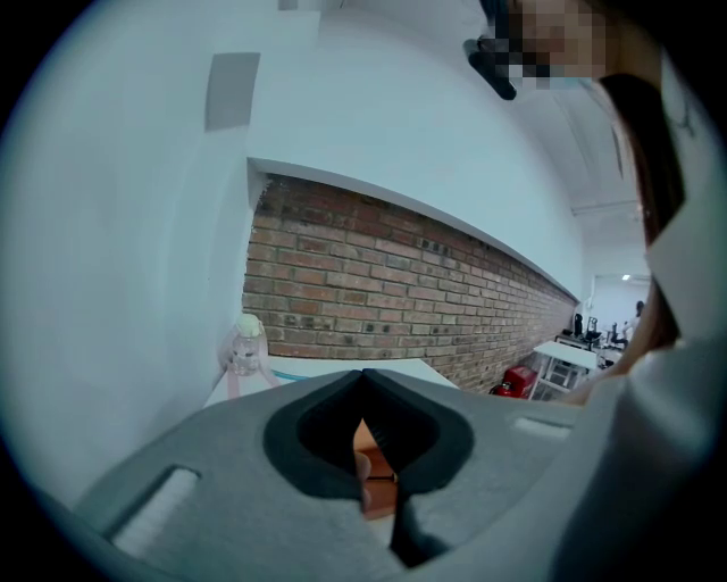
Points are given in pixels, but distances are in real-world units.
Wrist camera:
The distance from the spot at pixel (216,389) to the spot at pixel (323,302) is 17.7 inches.
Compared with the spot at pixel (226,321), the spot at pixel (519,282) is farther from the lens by 25.5 inches.
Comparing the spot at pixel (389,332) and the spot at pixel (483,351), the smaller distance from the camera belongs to the spot at pixel (389,332).
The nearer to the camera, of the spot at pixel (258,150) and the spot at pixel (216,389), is the spot at pixel (216,389).
